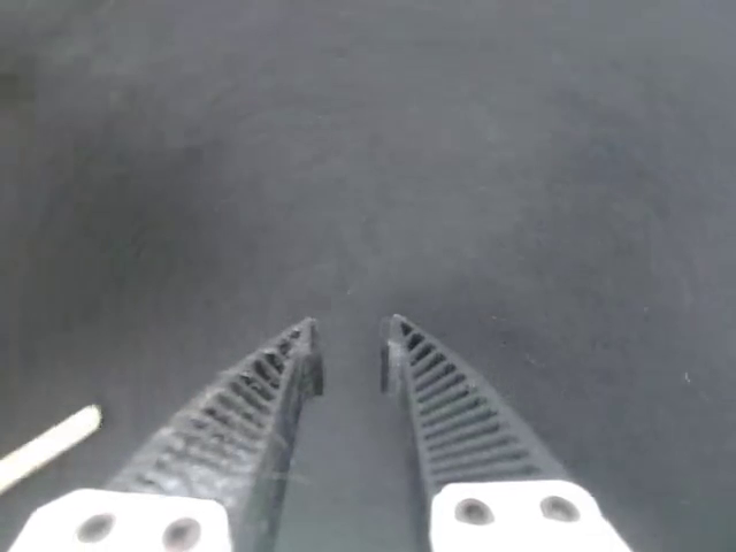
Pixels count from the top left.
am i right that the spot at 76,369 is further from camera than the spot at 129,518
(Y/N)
Y.

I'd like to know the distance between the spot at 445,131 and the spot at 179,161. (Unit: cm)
About 9.1cm.

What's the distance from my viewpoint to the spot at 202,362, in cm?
About 16.0cm.

